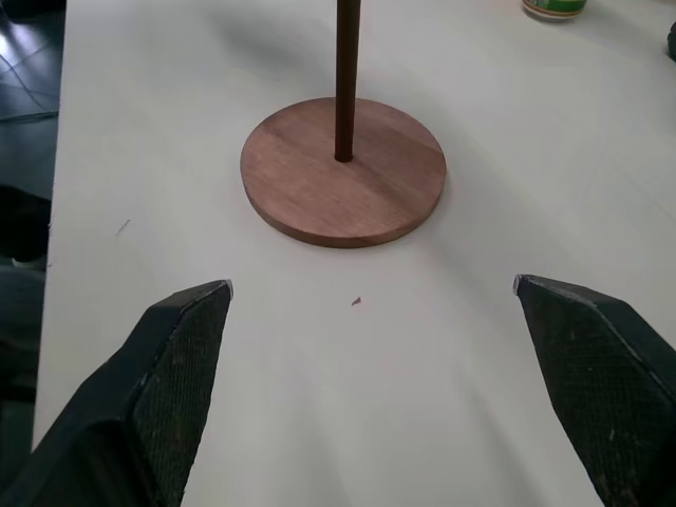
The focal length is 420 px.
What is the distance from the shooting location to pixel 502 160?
11.80 inches

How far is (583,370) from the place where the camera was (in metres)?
0.075

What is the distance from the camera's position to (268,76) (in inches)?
13.88

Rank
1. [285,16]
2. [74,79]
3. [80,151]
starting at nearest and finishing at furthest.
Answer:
1. [80,151]
2. [74,79]
3. [285,16]

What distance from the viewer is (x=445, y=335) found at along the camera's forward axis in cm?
21.8

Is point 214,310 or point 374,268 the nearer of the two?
point 214,310

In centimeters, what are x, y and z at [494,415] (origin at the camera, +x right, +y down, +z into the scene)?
(7.6, 7.4, 19.2)

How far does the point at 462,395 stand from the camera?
19.8cm

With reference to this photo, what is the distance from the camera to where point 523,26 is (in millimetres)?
418

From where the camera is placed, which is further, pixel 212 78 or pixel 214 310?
pixel 212 78

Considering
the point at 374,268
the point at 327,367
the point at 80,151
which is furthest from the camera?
the point at 80,151

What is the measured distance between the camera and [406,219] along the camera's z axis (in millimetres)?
250

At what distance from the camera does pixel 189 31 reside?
0.396 m

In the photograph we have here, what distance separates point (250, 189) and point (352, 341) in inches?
4.55

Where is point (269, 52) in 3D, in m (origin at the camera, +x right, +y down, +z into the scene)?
(-0.057, -0.186, 0.375)

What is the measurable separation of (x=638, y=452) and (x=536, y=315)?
3.5cm

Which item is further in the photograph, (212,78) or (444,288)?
(212,78)

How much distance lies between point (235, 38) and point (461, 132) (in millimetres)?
233

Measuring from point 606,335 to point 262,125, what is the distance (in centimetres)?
26.9

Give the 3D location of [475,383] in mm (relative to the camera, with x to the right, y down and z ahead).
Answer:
(70, 62, 202)

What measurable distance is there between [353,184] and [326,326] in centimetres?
9.6

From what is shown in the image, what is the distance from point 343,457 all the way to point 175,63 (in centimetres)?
34.7

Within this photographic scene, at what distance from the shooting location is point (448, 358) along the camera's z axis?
0.690ft
